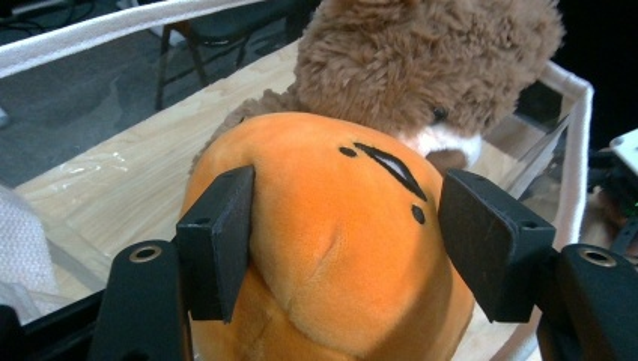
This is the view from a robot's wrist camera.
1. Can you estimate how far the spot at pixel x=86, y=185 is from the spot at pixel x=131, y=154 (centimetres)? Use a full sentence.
The distance separating the spot at pixel x=131, y=154 and the spot at pixel x=86, y=185 is roughly 5.5 cm.
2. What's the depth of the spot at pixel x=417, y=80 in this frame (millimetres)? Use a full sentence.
Measured from the camera, the spot at pixel x=417, y=80 is 146 mm away.
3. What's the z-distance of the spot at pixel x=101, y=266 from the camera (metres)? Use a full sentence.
Along the camera's viewing axis, the spot at pixel x=101, y=266 is 0.285 m out.
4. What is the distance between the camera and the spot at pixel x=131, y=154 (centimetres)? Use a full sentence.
In camera coordinates, the spot at pixel x=131, y=154 has a depth of 36.4 cm.
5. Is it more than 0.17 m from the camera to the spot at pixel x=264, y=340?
no
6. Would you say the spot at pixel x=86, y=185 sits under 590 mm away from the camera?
yes
